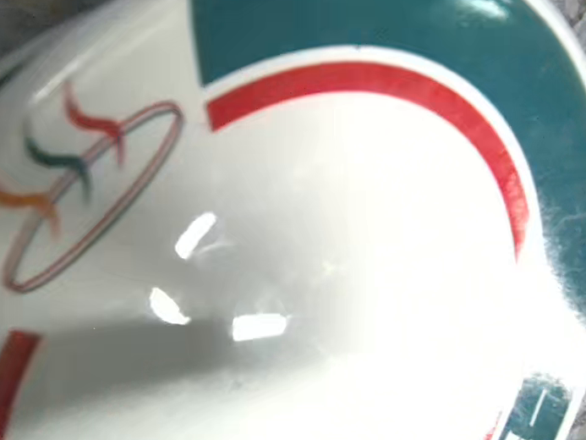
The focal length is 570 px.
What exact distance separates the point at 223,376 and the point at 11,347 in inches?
1.67

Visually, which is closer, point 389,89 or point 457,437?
point 389,89

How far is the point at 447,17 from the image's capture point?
0.340ft

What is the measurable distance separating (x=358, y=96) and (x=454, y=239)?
0.050m

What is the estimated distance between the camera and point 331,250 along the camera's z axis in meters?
0.118

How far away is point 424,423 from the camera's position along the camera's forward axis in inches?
6.11

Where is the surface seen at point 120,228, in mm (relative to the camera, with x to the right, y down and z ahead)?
(-27, 1, 88)

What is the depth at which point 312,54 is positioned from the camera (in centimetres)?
9.4

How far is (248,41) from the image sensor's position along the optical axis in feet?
0.279

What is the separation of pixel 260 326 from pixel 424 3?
0.207 feet

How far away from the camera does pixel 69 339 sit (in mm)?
89

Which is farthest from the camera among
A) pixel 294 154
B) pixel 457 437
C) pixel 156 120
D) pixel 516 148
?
pixel 457 437

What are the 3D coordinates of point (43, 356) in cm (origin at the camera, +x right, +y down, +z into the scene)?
(-3.9, 2.0, 8.7)

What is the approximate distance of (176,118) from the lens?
0.085 metres

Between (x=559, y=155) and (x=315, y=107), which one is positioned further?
(x=559, y=155)

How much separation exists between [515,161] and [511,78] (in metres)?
0.022

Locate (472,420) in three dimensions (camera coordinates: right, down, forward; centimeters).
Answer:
(5.2, 5.5, 16.5)

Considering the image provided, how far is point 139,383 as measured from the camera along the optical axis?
0.330 feet

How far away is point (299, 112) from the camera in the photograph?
99 millimetres

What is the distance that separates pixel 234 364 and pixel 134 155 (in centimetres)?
4.8

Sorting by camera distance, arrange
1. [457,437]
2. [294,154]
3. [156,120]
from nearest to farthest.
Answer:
[156,120] < [294,154] < [457,437]

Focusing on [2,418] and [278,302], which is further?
[278,302]

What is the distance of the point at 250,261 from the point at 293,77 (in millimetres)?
33
